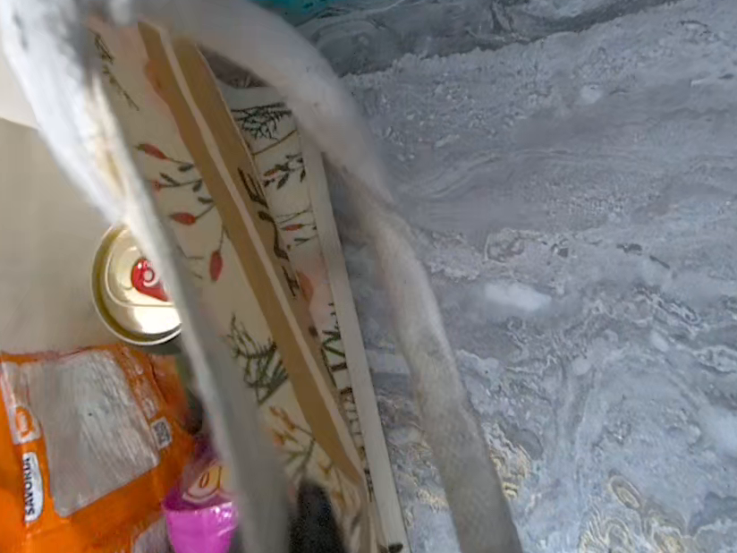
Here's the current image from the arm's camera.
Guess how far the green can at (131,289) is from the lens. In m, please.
0.252 meters.
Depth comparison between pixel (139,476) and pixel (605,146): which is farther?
Pixel (605,146).
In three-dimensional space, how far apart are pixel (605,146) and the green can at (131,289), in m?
0.259 meters.
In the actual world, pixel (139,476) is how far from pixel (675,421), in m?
0.260 meters.
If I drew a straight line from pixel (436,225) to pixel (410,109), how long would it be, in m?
0.066 meters.
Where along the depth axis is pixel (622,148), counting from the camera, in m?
0.341 meters.
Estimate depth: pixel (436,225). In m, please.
0.351 meters.
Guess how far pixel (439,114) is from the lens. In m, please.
0.351 meters.
